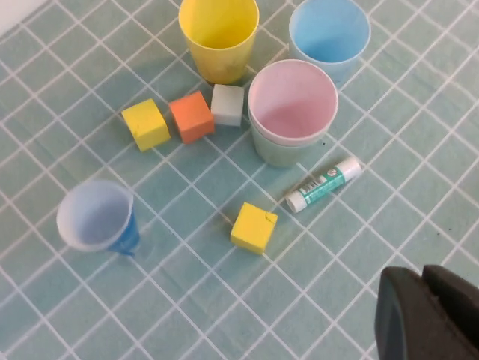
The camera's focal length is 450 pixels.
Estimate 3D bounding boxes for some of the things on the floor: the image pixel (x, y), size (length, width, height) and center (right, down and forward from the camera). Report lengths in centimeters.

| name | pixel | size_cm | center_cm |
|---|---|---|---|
| blue cup | [95, 215] | [5.5, 5.3, 12.6] | [-10.8, 4.4, 39.6] |
| yellow block | [144, 121] | [3.8, 3.5, 3.6] | [-9.6, -5.4, 47.8] |
| orange block | [193, 118] | [3.8, 3.7, 3.8] | [-4.9, -6.1, 48.0] |

